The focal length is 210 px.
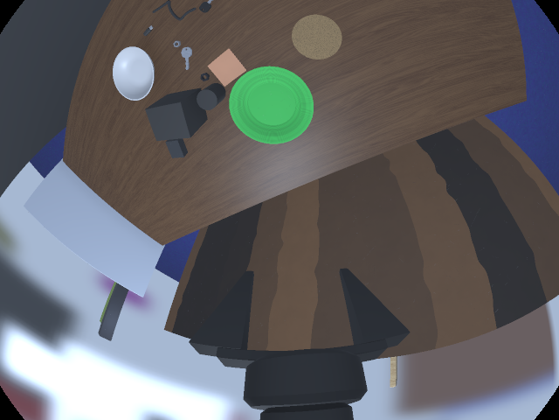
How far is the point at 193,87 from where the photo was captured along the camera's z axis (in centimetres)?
35.3

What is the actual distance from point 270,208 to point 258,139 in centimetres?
48.2

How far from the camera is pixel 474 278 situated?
27.2 centimetres

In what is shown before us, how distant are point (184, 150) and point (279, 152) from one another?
9.59 inches

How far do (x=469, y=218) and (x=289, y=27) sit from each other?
1.843 feet

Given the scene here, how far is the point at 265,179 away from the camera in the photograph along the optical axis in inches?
20.87

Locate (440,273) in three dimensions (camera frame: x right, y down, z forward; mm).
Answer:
(350, 138, 335)

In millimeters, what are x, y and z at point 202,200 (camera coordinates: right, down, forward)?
(-248, -29, 626)

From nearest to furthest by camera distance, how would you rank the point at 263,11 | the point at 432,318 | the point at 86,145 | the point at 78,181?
the point at 263,11, the point at 432,318, the point at 86,145, the point at 78,181

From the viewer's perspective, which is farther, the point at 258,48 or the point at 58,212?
the point at 58,212

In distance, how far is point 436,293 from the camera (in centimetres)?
31.7

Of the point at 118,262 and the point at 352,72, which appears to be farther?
the point at 118,262

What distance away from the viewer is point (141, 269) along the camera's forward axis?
31.59 inches

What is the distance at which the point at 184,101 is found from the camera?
1.016ft

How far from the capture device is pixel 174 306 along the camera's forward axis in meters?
0.86

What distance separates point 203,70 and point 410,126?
1.469 feet

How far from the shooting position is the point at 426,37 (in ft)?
0.68
